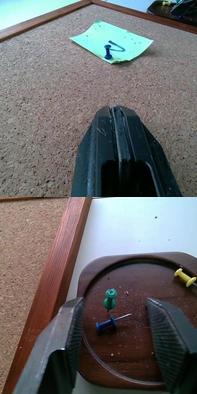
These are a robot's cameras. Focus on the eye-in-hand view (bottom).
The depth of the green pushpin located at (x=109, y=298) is 97 millimetres.
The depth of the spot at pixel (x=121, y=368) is 89 millimetres.
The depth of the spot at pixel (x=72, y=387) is 73 millimetres.
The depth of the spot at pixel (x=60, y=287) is 116 millimetres.
